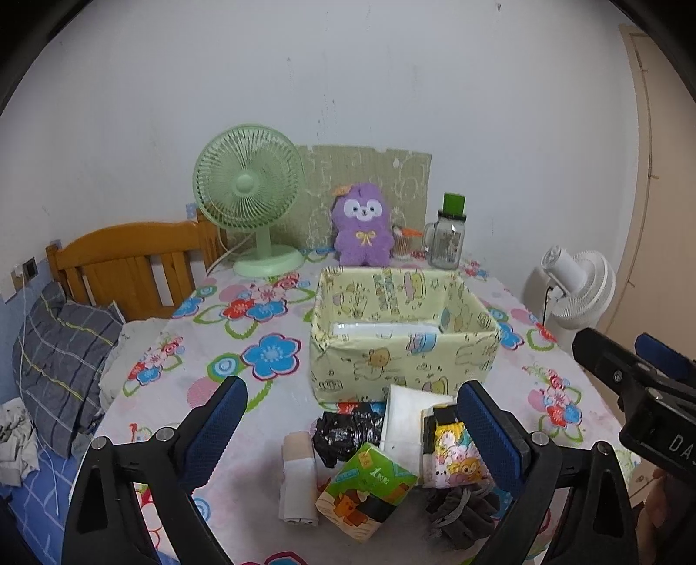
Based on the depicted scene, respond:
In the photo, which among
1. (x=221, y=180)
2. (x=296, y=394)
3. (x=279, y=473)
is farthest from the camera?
(x=221, y=180)

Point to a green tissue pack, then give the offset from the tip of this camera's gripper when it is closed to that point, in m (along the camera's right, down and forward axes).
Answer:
(370,487), offset (0.015, 0.104, 0.037)

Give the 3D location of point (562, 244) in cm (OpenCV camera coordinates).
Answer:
(79.5, -22.2, 75.7)

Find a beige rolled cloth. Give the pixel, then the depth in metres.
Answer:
(298, 478), 0.193 metres

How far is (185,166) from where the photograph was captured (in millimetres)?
567

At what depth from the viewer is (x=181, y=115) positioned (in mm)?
488

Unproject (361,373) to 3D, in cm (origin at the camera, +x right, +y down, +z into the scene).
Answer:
(1.0, 6.8, 25.5)

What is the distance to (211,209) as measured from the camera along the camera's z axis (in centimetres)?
44.7

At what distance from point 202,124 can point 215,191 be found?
32.0cm

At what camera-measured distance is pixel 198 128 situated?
0.52 meters

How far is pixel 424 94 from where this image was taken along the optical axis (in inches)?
20.65

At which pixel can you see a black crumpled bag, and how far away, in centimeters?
(344, 430), 22.9 centimeters

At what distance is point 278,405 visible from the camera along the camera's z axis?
28.1cm

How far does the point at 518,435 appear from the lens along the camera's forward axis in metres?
0.07

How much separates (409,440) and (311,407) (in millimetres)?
120

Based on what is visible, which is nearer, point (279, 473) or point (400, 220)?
point (279, 473)

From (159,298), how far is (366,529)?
928 millimetres

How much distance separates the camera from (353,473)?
181mm

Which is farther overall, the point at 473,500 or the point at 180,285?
the point at 180,285

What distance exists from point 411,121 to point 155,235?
2.598 ft
